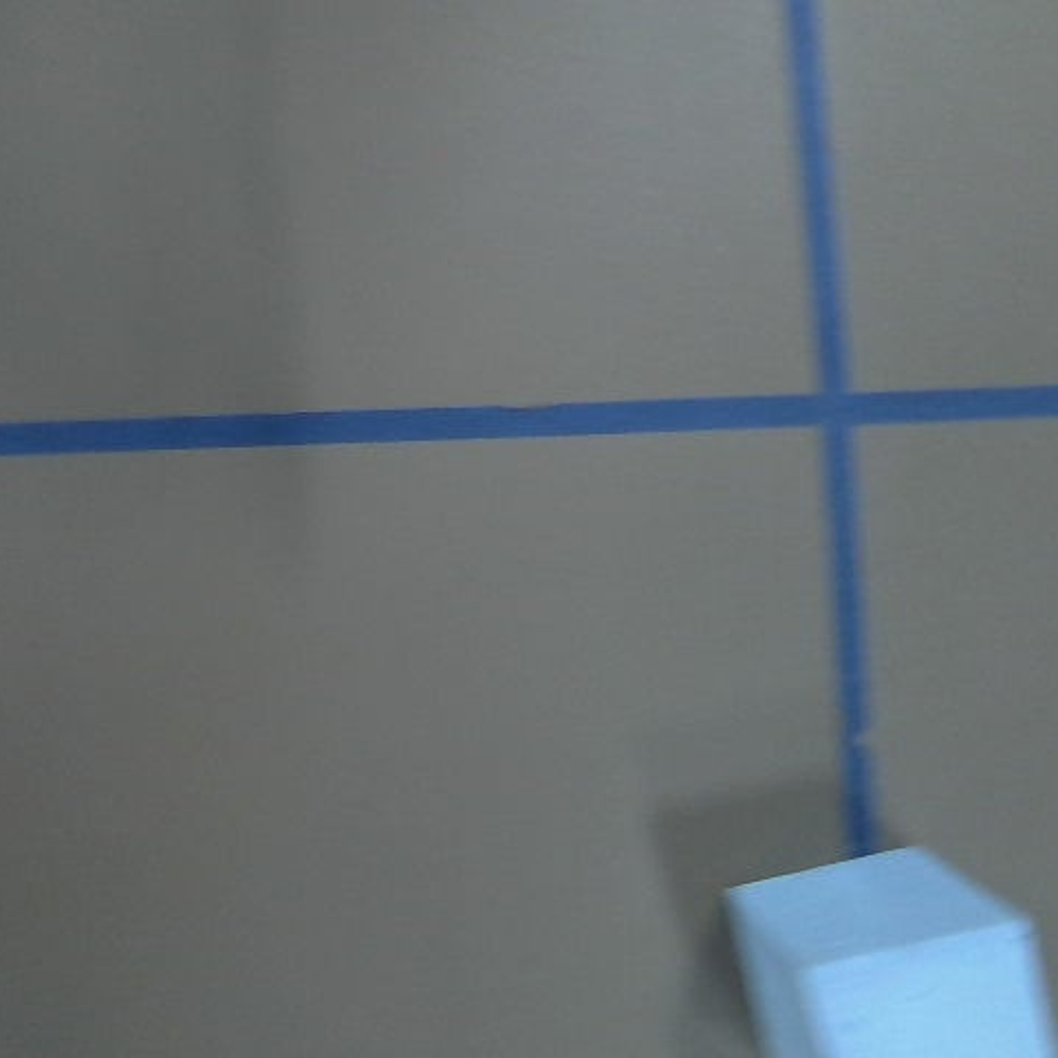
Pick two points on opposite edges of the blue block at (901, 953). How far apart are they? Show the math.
Actual size ≈ 8.5 cm
Endpoints: (739, 953), (1039, 953)
Size in pixels = 1039 − 739 = 300 px
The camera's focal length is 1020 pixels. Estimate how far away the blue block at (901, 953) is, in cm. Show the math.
Depth = focal length × actual size / size in pixels = 1020 × 8.5 / 300 = 28.9 cm
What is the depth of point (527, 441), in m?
0.32
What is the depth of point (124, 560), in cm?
32.3
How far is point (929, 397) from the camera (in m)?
0.32
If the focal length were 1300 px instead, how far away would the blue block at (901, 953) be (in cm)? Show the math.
Depth = focal length × actual size / size in pixels = 1300 × 8.5 / 300 = 36.8 cm
